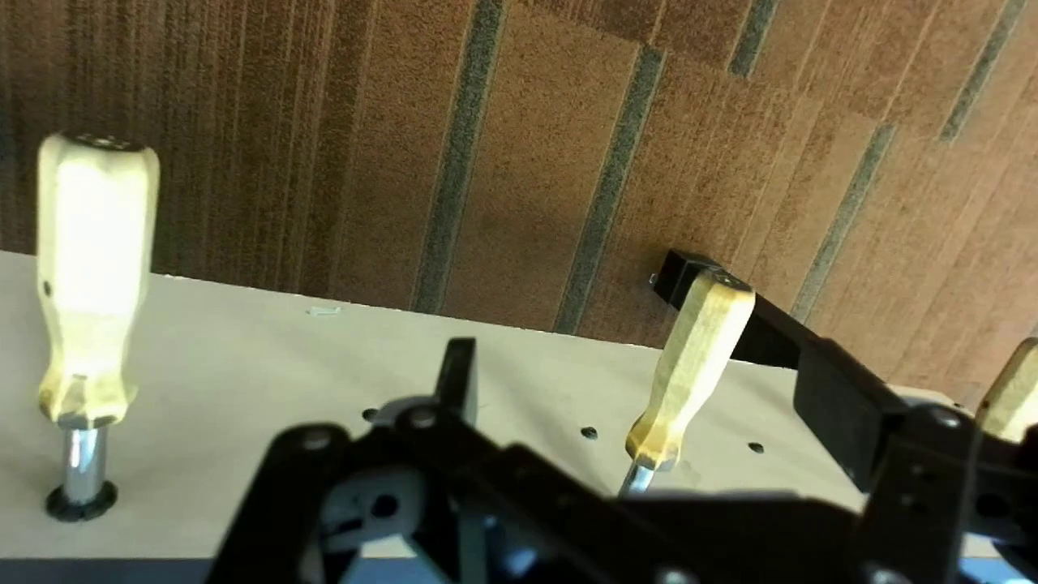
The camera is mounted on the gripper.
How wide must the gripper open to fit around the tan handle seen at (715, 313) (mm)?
around 34 millimeters
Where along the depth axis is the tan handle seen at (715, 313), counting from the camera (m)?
around 0.323 meters
